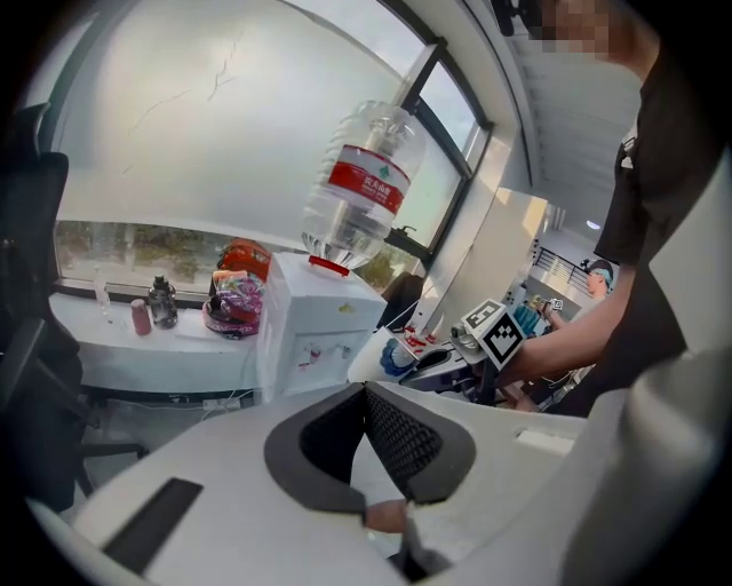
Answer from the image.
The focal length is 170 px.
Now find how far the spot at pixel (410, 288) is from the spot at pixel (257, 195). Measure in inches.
43.5 inches
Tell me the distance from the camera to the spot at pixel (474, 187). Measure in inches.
48.7 inches
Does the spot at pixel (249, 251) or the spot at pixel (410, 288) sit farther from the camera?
The spot at pixel (410, 288)
